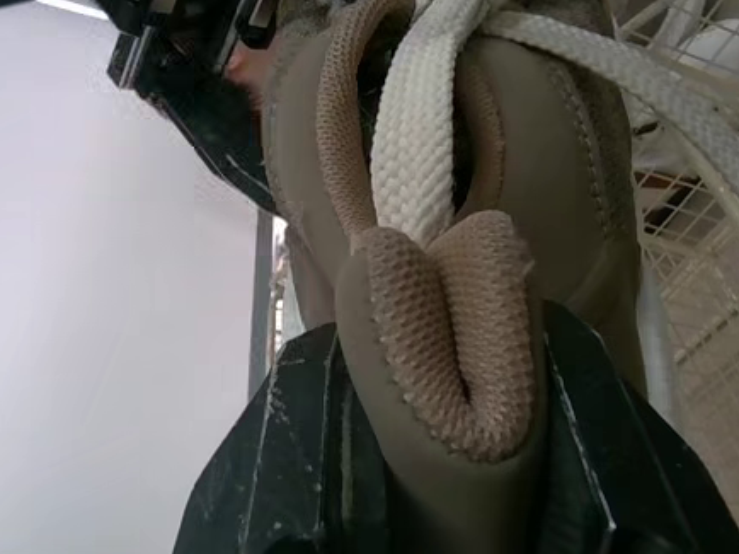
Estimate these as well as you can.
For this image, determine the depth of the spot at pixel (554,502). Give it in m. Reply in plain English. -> The camera is 0.063 m from the spot at pixel (554,502).
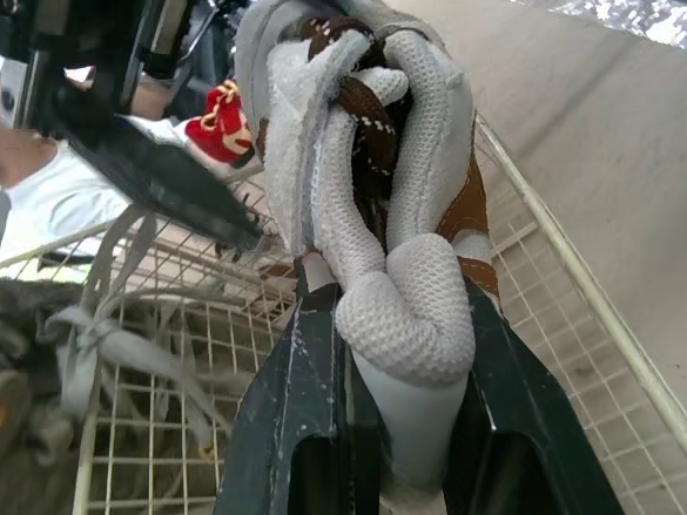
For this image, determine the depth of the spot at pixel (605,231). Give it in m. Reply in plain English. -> The camera is 0.227 m from the spot at pixel (605,231).
